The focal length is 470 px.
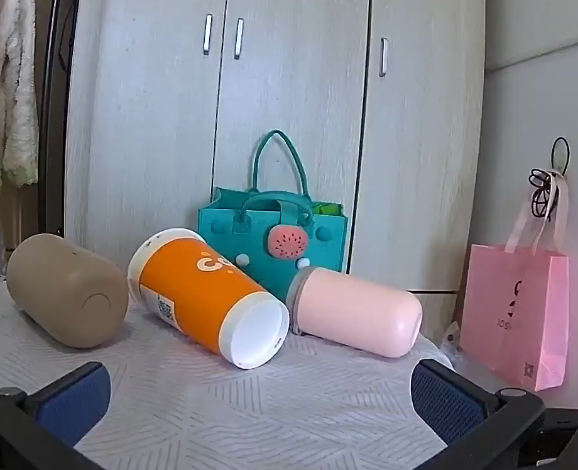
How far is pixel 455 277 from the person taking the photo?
1272mm

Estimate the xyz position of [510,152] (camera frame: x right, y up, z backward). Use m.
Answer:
(0.573, 0.216, -1.102)

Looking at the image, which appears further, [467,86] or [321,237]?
[467,86]

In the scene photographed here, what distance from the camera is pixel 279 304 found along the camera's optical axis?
1.152 ft

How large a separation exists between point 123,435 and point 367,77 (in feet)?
3.431

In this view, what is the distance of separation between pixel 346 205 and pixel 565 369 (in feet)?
2.119

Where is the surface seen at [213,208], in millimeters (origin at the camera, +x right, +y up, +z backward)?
(-152, 54, -936)

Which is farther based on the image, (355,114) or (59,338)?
(355,114)

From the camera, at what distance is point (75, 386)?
103 millimetres

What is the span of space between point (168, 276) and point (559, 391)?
820 mm

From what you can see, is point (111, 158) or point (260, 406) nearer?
point (260, 406)

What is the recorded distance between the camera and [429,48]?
1.125 m

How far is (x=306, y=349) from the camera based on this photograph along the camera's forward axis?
0.394 metres

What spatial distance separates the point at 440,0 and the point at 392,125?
388 mm

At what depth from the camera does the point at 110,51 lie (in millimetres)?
975

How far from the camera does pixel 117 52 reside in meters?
0.979

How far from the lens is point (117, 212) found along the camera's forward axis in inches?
41.36

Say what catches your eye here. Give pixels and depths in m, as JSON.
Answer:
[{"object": "tan cup", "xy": [67, 290], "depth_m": 0.317}, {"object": "orange cup", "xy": [205, 295], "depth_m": 0.351}, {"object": "teal felt bag", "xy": [271, 230], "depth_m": 0.898}, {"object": "pink paper bag", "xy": [513, 317], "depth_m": 0.896}, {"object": "wardrobe", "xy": [285, 41], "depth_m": 1.051}, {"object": "pink cup", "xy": [353, 302], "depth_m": 0.396}]
